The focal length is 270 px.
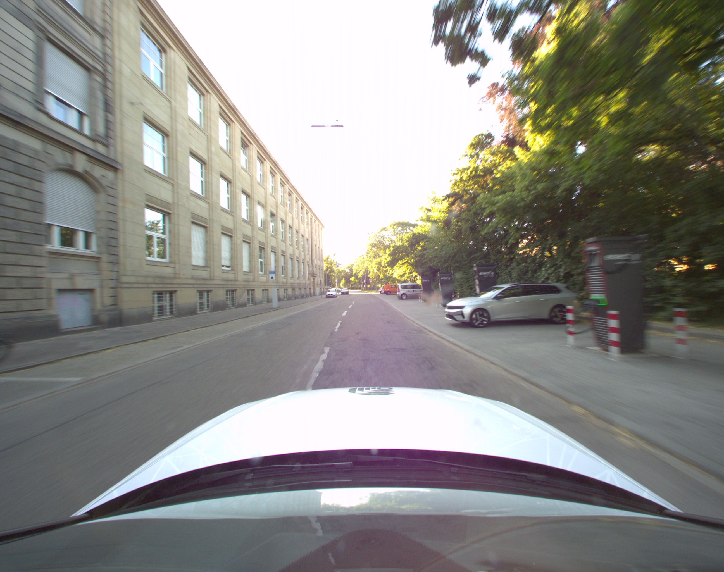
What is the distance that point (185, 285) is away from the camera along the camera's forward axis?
15.5m

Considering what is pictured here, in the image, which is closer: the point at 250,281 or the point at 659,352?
the point at 659,352

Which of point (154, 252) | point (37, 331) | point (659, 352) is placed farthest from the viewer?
point (154, 252)

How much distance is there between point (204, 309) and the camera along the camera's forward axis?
17.3 meters

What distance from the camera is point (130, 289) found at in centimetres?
1191

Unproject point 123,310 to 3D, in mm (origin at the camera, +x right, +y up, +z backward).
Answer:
(-10357, -1095, -11491)

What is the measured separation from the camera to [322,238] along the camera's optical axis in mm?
61156

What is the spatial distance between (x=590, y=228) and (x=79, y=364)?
1614cm

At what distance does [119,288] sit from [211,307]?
21.8 ft

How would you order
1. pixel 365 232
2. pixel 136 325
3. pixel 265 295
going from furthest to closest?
pixel 365 232 → pixel 265 295 → pixel 136 325

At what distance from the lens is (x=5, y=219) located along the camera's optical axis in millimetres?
7951

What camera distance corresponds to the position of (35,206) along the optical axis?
8752 millimetres

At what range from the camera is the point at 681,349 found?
555 centimetres

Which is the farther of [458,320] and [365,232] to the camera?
[365,232]

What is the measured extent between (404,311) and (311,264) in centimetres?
3387

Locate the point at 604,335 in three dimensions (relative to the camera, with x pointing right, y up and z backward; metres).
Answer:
(4.87, -1.03, -5.57)

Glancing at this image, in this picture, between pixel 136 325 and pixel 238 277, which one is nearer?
pixel 136 325

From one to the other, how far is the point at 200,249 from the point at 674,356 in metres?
21.0

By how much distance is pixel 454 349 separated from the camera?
6685 mm

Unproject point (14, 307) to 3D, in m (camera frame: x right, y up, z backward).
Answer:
(-10.60, -0.69, -8.16)

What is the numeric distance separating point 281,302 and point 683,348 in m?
30.9

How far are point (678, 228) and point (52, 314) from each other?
19677 mm

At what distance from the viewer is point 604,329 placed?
555 cm
